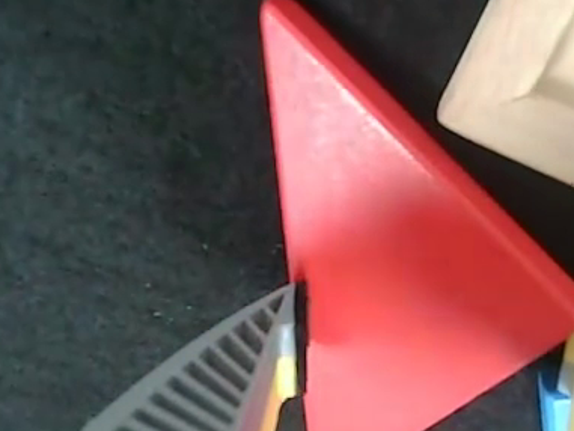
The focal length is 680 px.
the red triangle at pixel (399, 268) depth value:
12 centimetres
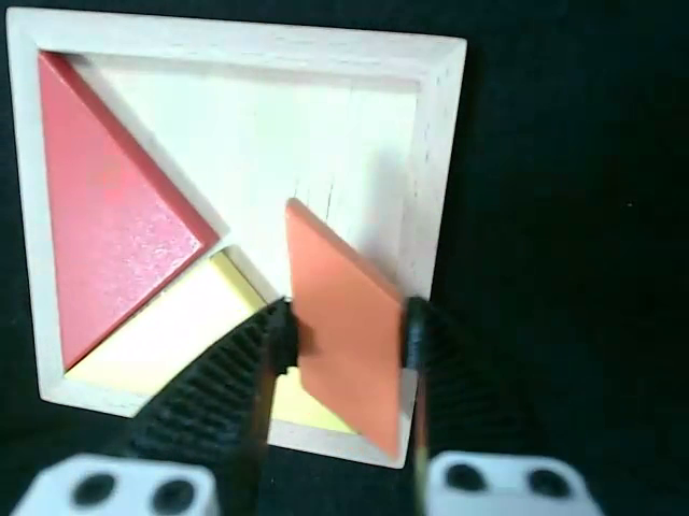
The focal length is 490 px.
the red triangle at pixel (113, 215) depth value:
15 centimetres
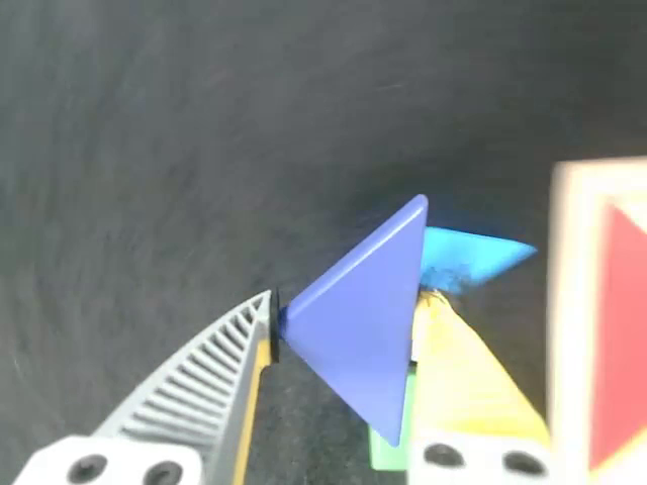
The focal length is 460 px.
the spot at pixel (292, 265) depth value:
16 centimetres
